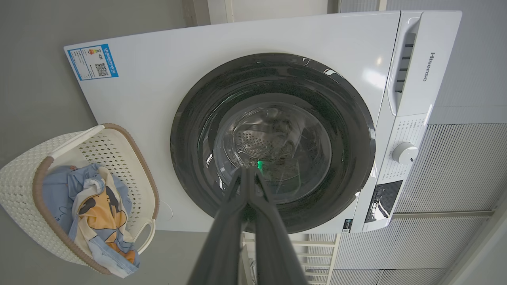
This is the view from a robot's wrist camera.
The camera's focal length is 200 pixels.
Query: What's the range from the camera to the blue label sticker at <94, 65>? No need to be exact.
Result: about 41 cm
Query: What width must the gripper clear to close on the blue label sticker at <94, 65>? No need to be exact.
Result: about 7 cm
